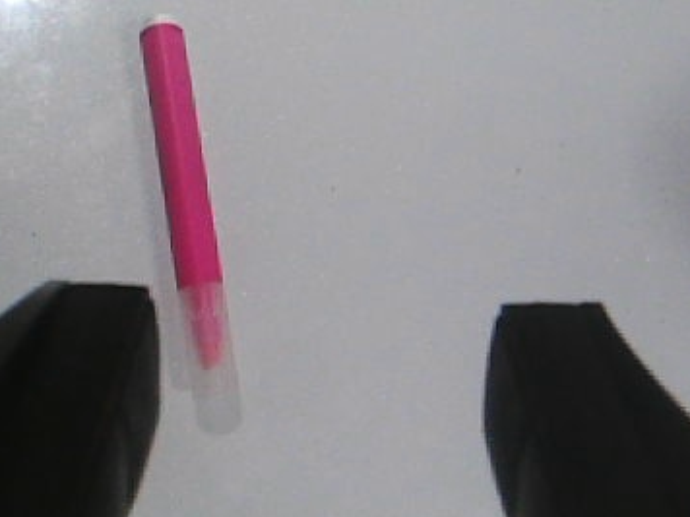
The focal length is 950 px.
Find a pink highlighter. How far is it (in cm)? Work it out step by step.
Location: (181, 165)
Endpoints: (157, 18), (214, 369)
Size in the image = sqrt((214 - 157)^2 + (369 - 18)^2) = 356 px
Real size ≈ 12.3 cm
Depth = focal length * real size / size in the image = 950 * 12.3 / 356 = 32.8 cm
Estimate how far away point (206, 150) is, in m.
0.339
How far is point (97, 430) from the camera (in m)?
0.089
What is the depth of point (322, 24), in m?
0.363
